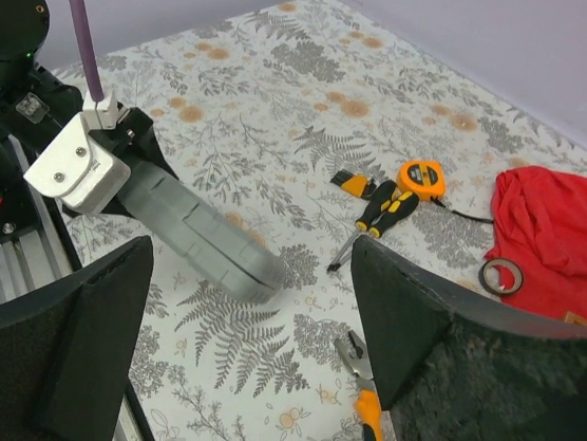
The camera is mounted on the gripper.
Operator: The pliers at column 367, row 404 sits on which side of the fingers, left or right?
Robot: right
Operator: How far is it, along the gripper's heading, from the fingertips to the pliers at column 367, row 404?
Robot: 0.3 inches
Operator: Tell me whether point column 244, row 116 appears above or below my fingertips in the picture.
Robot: above
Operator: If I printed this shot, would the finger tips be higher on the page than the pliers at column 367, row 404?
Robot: yes
